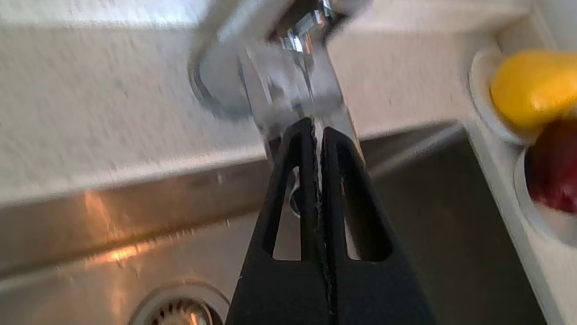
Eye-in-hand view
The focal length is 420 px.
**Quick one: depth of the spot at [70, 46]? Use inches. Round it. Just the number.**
7

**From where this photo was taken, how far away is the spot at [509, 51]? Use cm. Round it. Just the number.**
44

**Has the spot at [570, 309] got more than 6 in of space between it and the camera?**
yes

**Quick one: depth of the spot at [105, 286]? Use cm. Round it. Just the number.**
35

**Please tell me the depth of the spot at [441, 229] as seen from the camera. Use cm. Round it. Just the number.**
44

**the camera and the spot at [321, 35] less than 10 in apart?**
yes

